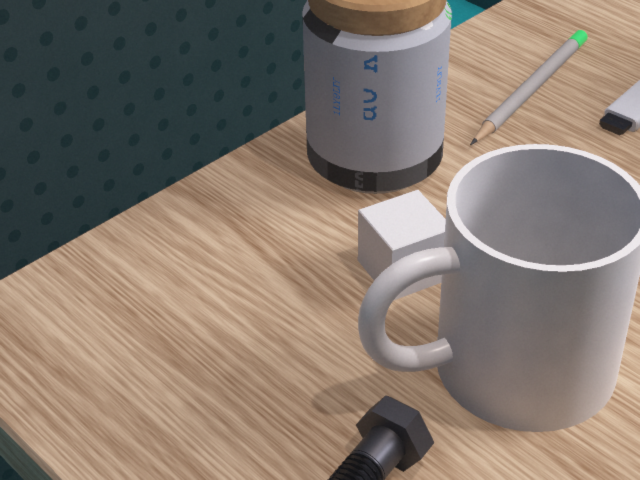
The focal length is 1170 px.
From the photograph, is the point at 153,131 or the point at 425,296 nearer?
the point at 425,296

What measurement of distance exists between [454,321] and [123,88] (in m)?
0.460

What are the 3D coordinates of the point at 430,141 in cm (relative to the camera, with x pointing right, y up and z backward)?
(5.2, 4.6, -54.8)

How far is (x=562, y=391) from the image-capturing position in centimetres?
43.4

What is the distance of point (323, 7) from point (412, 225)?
0.335 feet

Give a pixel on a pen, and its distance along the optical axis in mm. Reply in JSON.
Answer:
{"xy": [531, 85], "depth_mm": 618}

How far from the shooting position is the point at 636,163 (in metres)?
0.576

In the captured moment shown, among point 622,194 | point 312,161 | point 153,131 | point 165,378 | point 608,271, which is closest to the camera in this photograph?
point 608,271

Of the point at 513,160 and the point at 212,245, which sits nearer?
the point at 513,160

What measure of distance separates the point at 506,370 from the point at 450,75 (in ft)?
0.823

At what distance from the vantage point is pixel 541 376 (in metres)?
0.428

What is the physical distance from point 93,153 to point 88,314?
0.358 metres

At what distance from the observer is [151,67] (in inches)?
33.18

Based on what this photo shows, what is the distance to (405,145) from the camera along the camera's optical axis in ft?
1.768

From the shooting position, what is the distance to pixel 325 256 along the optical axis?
0.528 metres

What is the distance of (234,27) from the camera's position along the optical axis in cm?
88.4

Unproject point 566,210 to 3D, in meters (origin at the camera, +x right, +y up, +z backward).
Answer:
(0.098, 0.012, -0.462)

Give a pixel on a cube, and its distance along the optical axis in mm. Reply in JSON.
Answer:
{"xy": [399, 235], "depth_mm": 492}

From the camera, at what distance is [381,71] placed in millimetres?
510
